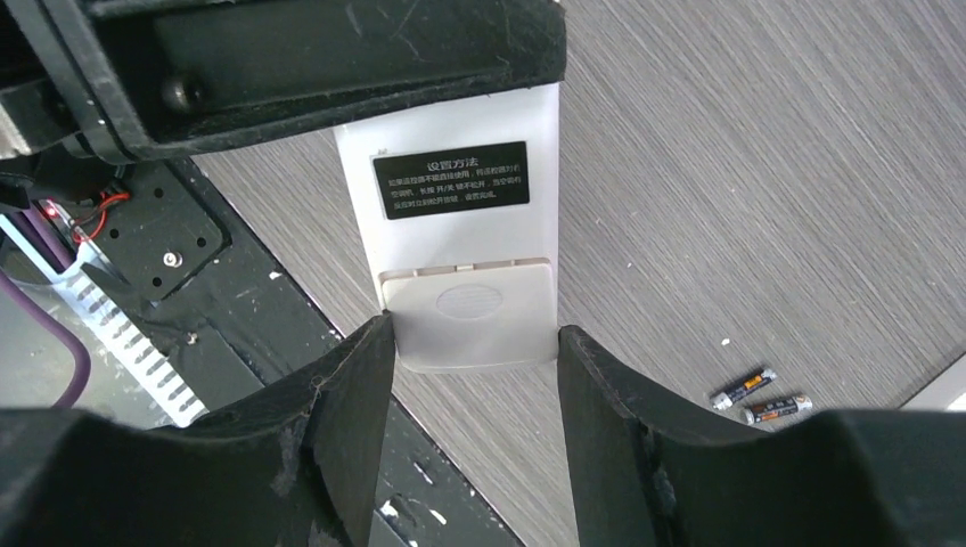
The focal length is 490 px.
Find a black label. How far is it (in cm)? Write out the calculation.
Position in the image: (464, 179)
Opposite edges: (381, 189), (527, 172)
Size in pixels = √((527 - 381)² + (189 - 172)²) = 147 px
Physical size ≈ 3.5 cm
Depth = focal length × physical size / size in pixels = 490 × 3.5 / 147 = 11.7 cm
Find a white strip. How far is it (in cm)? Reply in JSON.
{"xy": [108, 324], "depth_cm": 32.4}
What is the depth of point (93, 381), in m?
0.329
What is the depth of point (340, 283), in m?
0.319
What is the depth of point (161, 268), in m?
0.313
